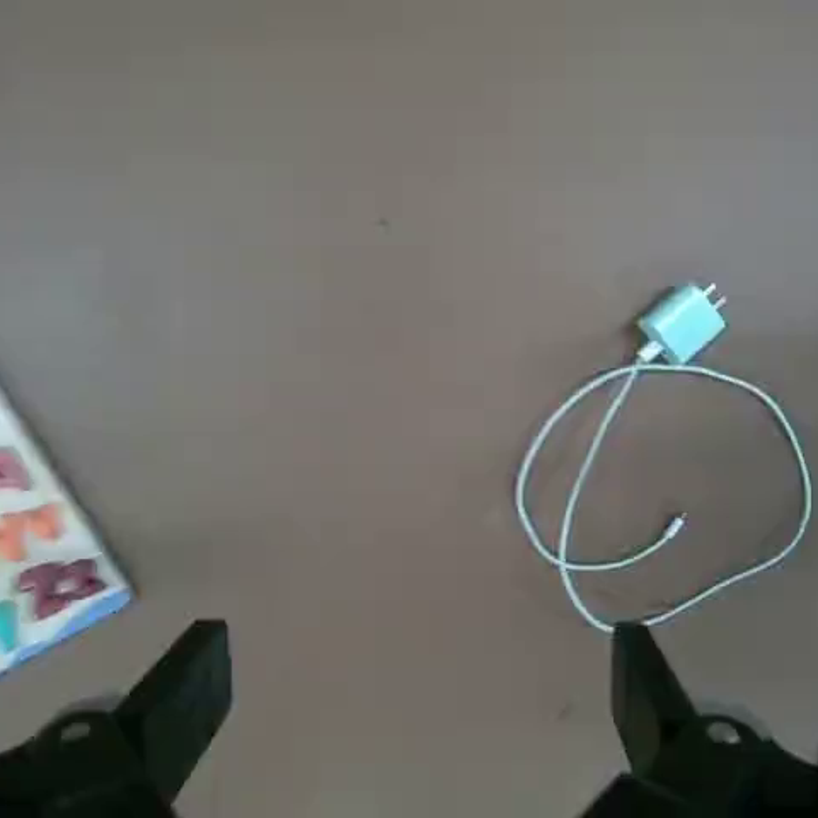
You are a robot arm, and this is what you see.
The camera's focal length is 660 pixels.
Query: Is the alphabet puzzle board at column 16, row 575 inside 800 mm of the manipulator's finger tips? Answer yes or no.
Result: yes
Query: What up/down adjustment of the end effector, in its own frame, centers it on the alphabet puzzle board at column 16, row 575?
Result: down: 95 mm
